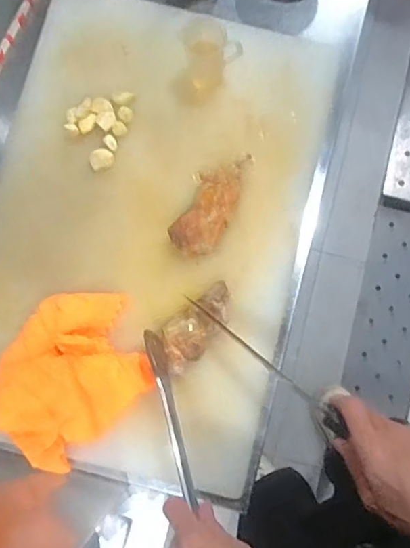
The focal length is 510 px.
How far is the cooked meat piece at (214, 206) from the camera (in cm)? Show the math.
Edges: (248, 155), (188, 257)
True size ≈ 14.8 cm
Size in pixels = √((248 − 188)² + (257 − 155)²) = 118 px
Distance from the camera = focal length × true size ÷ size in pixels = 510 × 14.8 ÷ 118 = 64.0 cm
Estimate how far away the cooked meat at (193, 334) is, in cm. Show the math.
Edges: (222, 281), (172, 374)
True size ≈ 12.5 cm
Size in pixels = √((222 − 172)² + (374 − 281)²) = 106 px
Distance from the camera = focal length × true size ÷ size in pixels = 510 × 12.5 ÷ 106 = 60.1 cm
